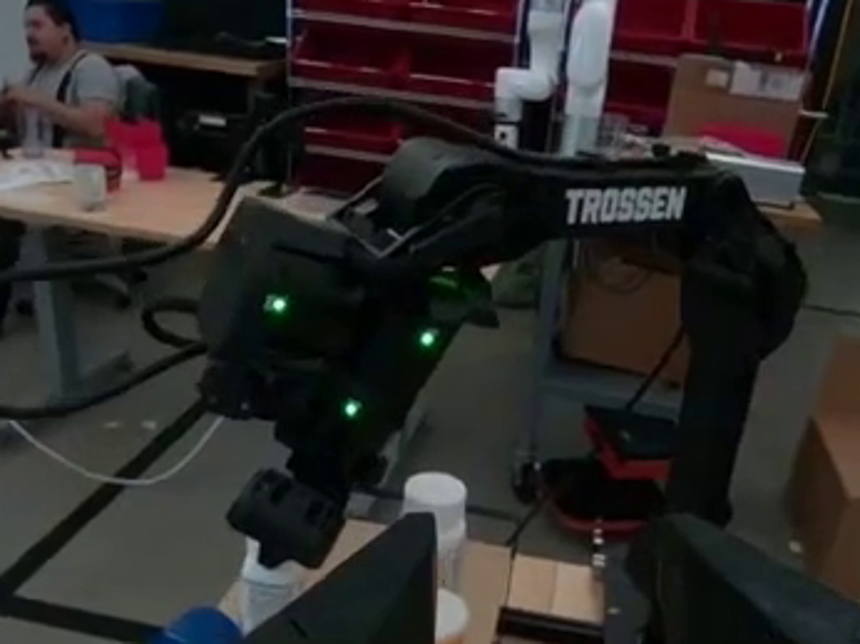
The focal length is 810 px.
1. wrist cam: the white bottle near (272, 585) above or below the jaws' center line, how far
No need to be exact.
down: 9 inches
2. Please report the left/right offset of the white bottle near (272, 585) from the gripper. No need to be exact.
left: 6 inches
